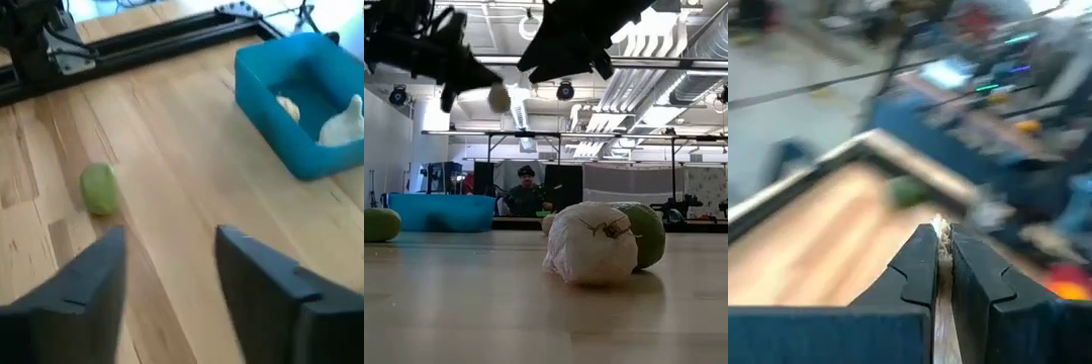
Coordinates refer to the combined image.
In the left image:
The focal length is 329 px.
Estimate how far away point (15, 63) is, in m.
0.457
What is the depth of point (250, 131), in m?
0.418
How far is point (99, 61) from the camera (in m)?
0.498
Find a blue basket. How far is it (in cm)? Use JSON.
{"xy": [323, 111], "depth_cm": 42.8}
